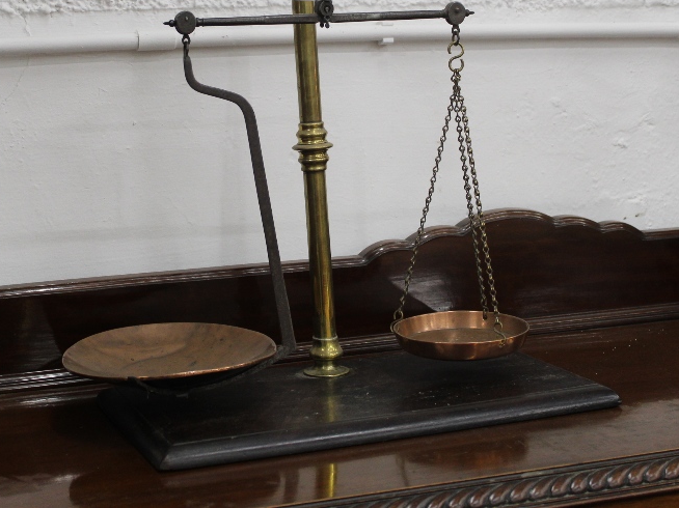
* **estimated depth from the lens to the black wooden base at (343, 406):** 1.73 m
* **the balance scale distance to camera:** 1.79 m
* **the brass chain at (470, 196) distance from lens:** 1.96 m
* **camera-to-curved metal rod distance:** 1.84 m
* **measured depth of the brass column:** 1.84 m
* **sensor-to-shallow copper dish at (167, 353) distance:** 1.82 m
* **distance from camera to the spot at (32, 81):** 1.95 m
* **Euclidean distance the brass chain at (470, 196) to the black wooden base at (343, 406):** 0.37 m
